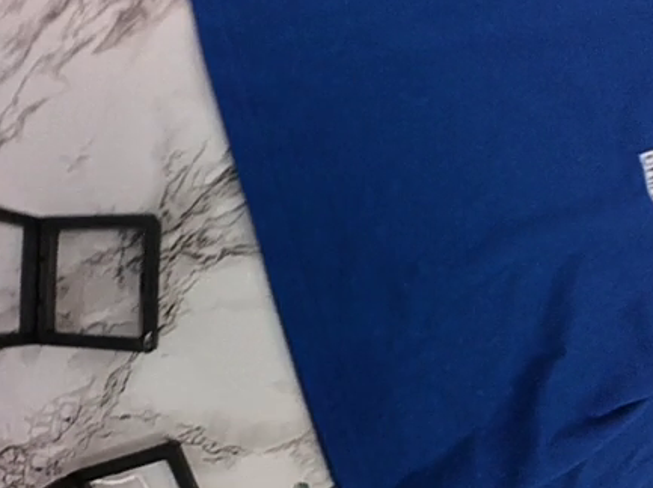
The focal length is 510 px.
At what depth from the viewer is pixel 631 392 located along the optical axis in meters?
0.230

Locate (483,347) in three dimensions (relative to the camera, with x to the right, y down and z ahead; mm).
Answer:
(78, 50, 244)

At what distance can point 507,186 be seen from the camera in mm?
253

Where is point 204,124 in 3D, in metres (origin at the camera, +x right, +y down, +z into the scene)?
(-0.064, -0.064, 0.262)

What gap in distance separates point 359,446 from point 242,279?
0.102 meters

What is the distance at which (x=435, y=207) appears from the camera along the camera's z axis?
25.2 centimetres

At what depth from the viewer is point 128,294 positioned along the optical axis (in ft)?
0.826

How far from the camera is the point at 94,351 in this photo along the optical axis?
25.1cm

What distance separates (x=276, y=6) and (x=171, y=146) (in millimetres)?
97

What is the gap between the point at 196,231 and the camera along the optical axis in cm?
25.6

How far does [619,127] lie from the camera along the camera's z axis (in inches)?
10.09

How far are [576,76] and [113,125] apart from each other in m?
0.260

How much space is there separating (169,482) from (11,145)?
0.215 metres

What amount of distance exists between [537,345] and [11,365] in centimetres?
28.8

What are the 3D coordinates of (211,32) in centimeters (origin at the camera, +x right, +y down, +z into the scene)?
(-6.2, -11.8, 26.5)

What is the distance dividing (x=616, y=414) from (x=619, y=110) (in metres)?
0.168

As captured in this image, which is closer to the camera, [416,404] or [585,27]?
[416,404]

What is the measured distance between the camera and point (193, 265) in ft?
0.835

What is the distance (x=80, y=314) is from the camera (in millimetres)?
251

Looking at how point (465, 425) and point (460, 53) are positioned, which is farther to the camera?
point (460, 53)
